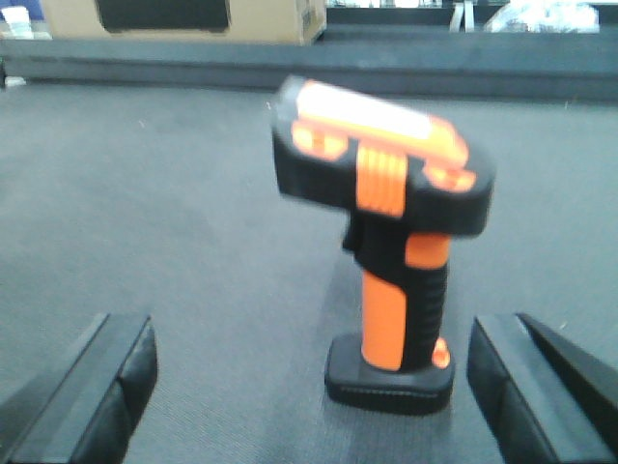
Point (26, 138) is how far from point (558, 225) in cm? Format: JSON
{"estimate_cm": 67.9}
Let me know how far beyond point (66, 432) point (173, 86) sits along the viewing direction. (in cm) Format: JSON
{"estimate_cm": 76.6}
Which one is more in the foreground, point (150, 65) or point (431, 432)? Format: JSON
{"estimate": "point (431, 432)"}
